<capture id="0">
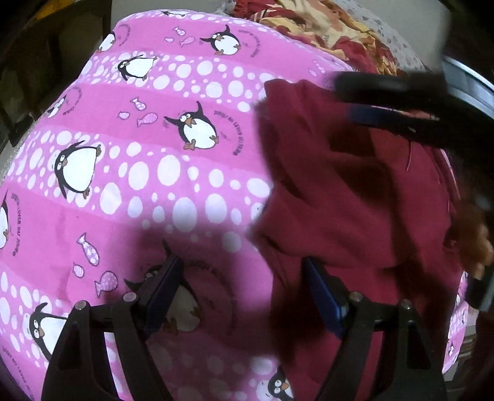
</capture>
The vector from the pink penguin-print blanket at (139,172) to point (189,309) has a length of 10 centimeters.
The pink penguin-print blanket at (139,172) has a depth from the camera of 13 centimeters.
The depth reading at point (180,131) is 15 centimeters.
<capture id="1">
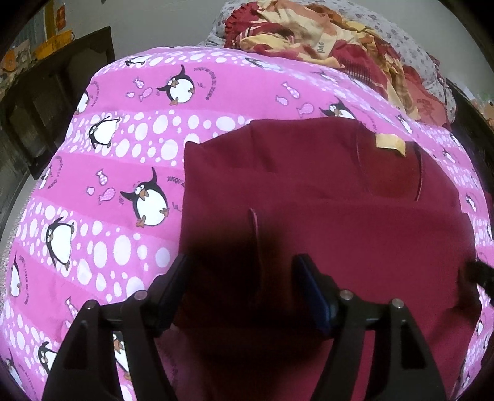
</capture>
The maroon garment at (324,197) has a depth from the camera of 15 centimeters.
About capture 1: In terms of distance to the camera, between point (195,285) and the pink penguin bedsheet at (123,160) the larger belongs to the pink penguin bedsheet at (123,160).
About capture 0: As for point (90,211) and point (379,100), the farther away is point (90,211).
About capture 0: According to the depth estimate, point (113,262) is 10 centimeters from the camera.
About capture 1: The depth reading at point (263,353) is 10 centimeters.
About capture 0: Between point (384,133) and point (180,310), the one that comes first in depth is point (180,310).
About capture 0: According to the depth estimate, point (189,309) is 10 centimeters from the camera.
